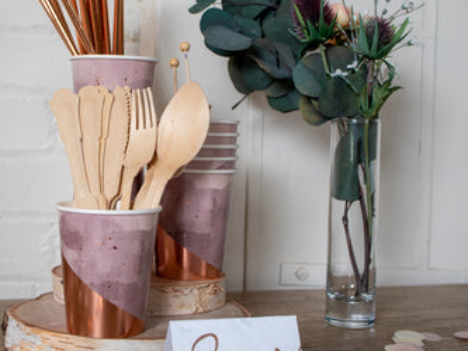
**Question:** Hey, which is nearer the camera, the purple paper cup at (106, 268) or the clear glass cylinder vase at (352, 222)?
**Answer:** The purple paper cup.

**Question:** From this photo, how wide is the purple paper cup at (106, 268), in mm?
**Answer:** Approximately 66 mm.

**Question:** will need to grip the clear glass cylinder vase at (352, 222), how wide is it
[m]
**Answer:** Approximately 0.041 m.

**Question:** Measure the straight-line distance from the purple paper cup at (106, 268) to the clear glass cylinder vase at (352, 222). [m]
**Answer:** Approximately 0.242 m.

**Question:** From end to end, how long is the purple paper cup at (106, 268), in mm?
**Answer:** Approximately 94 mm.

